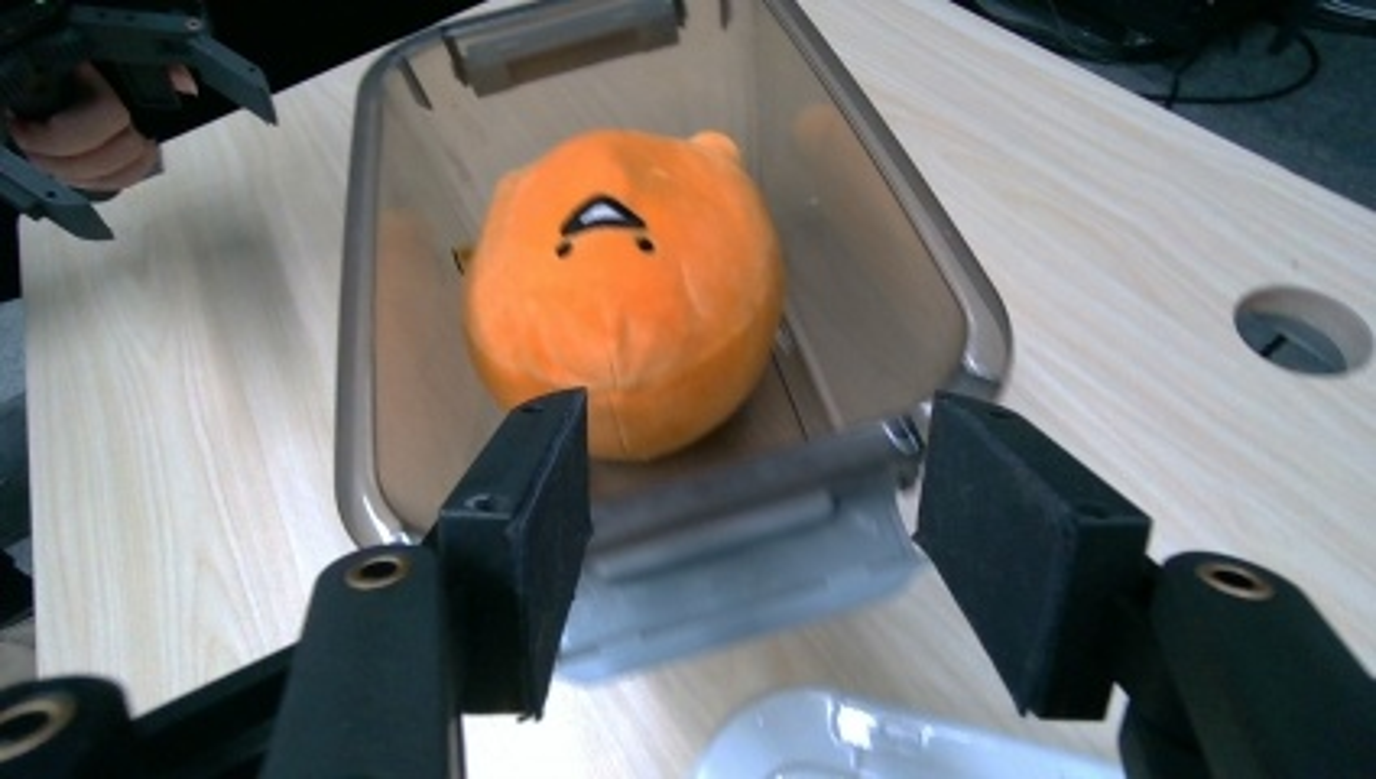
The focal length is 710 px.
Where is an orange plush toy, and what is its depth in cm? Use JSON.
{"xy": [624, 290], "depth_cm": 21.8}
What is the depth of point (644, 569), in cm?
15.9
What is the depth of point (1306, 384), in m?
0.286
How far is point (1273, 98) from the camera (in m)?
1.384
